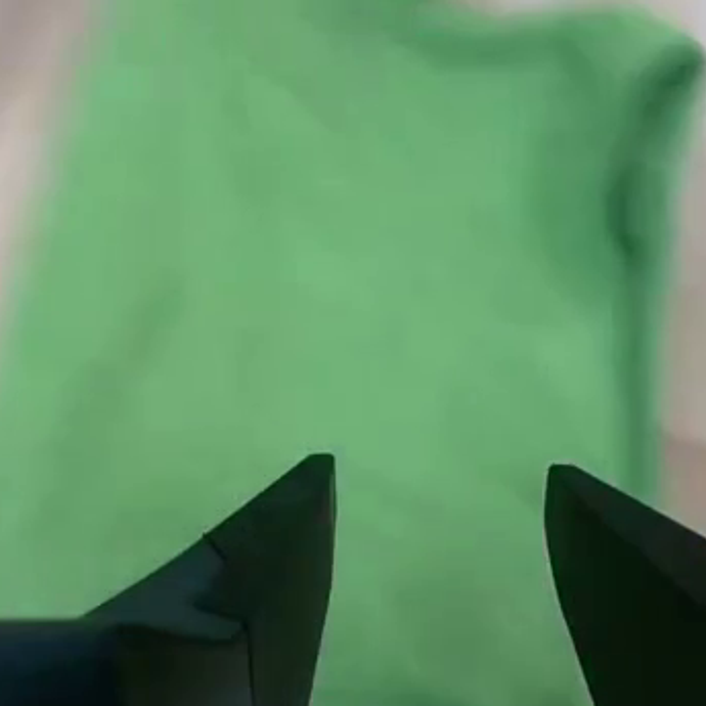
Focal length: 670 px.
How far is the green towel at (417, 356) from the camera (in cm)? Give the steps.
Physical size ≈ 17.7 cm
Edges: (31, 252), (654, 420)
Size in the image = √((654 - 31)² + (420 - 252)²) = 645 px
Distance from the camera = focal length × physical size / size in the image = 670 × 17.7 / 645 = 18.4 cm
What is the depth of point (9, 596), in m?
0.143
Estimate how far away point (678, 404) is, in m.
0.203
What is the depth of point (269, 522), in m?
0.078
